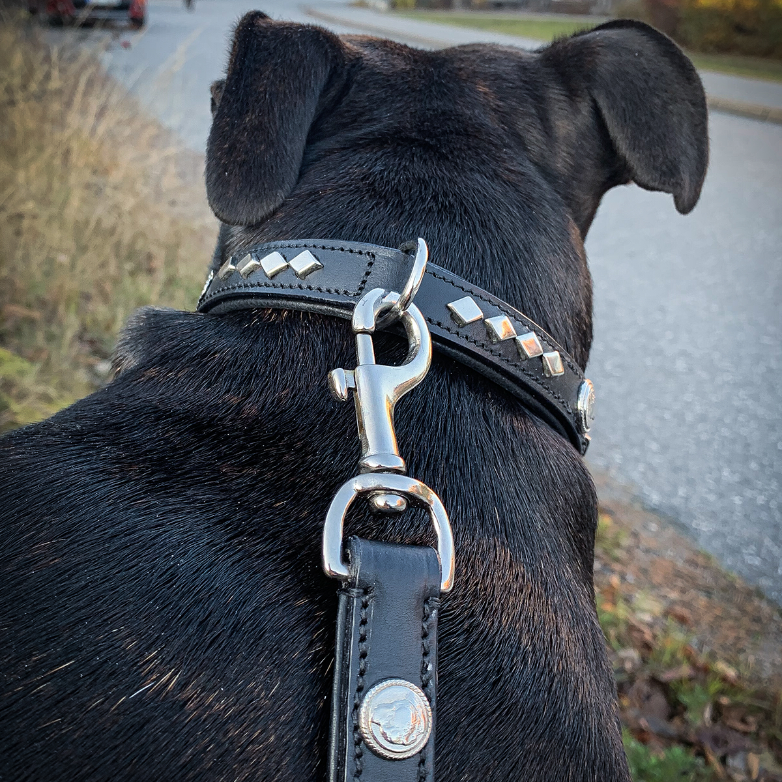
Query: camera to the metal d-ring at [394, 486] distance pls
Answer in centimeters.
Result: 33.4
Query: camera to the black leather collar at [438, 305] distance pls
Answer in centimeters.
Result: 38.0
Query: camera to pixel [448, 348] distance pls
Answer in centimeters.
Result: 38.2
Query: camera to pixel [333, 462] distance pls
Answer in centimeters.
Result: 36.9
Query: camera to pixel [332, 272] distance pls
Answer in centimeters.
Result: 38.1
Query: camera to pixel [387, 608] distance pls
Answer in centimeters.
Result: 32.6
